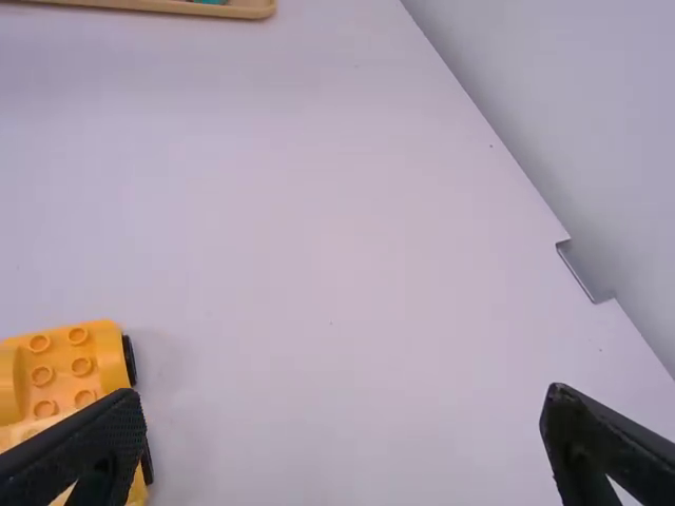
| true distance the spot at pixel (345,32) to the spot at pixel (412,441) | 0.427 m |
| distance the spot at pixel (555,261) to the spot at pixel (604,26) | 0.211 m |
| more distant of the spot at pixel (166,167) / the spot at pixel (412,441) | the spot at pixel (166,167) |
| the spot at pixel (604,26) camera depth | 0.361 m |
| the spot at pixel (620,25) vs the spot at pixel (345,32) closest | the spot at pixel (620,25) |
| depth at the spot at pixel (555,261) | 0.375 m |
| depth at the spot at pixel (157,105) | 0.325 m |
